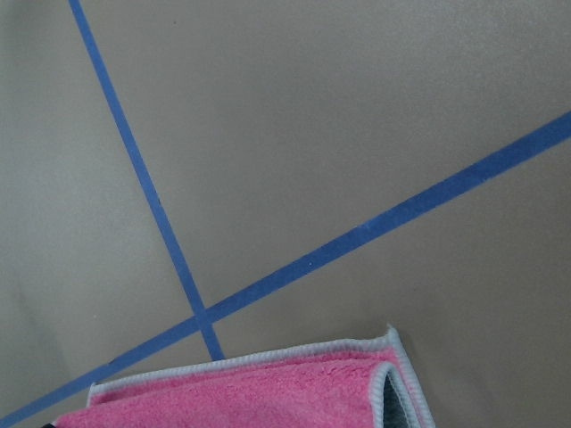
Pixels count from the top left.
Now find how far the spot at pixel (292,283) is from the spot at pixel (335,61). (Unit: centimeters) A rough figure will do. About 13 centimeters.
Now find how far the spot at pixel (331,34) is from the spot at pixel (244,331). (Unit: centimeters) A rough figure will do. About 18 centimeters.
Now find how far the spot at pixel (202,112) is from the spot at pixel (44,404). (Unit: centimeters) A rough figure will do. About 28 centimeters.
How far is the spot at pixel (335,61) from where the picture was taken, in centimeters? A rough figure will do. I'd estimate 23 centimeters.
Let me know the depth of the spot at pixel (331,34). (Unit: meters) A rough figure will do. About 0.23 meters from the camera.
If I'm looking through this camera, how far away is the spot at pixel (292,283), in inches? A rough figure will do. 9 inches from the camera.
